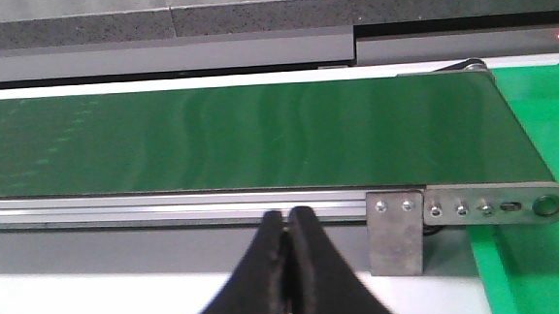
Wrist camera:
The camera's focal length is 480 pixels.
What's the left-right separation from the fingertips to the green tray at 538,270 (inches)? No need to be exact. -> right by 6 inches
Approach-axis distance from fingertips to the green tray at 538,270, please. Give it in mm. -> 153 millimetres
